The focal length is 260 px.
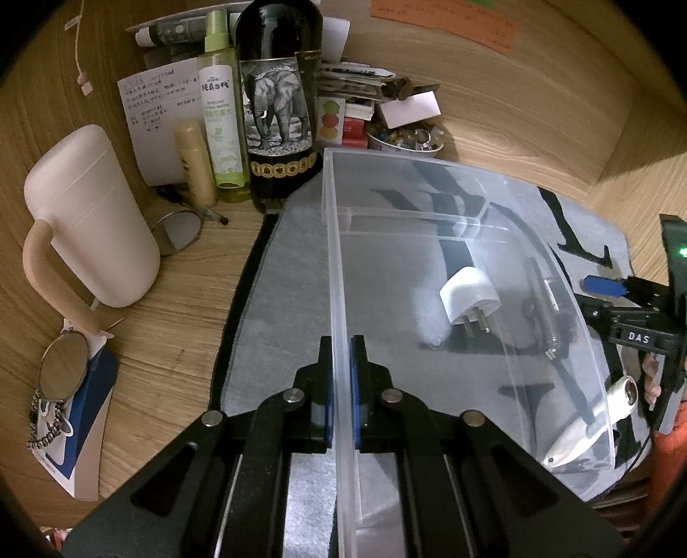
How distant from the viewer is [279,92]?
15.6 cm

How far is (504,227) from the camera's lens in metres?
0.197

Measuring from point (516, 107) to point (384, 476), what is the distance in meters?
0.490

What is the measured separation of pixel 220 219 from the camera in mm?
249

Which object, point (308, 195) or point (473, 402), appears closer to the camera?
point (473, 402)

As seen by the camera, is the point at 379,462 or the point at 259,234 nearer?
the point at 379,462

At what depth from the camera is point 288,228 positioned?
23.1 centimetres

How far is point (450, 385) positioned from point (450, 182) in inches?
6.41

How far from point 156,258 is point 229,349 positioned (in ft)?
0.390

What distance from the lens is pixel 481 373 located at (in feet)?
0.556

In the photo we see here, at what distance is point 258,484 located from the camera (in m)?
0.043

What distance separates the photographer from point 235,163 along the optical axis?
9.23 inches

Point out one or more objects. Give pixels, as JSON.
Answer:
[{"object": "clear bin", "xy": [429, 171]}]

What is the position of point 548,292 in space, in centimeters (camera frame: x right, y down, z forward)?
(14.3, 1.0, 14.5)

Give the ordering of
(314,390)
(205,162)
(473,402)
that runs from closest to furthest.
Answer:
(314,390), (473,402), (205,162)

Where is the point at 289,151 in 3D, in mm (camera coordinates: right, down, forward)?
(-46, -107, 201)

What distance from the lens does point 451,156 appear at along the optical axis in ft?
1.243

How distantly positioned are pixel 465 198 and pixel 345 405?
20.9 centimetres
